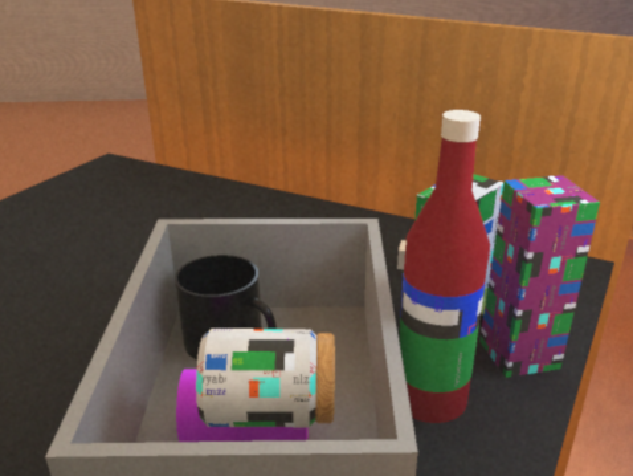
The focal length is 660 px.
Input: How far is the jar at (265, 378) from where the picture was taken? Use a full sentence.
Output: The camera is separated from the jar at (265, 378) by 0.51 meters.
Input: What is the true 3D distance from the jar at (265, 378) to the mug at (219, 308)? Use a full sentence.
Output: Going straight from the jar at (265, 378) to the mug at (219, 308) covers 0.20 meters.
Input: Which would the camera see as farther away: the mug at (219, 308) or point (290, 446)? Use a full sentence.
Output: Comparing how far the mug at (219, 308) and point (290, 446) are from the camera, the farther is the mug at (219, 308).
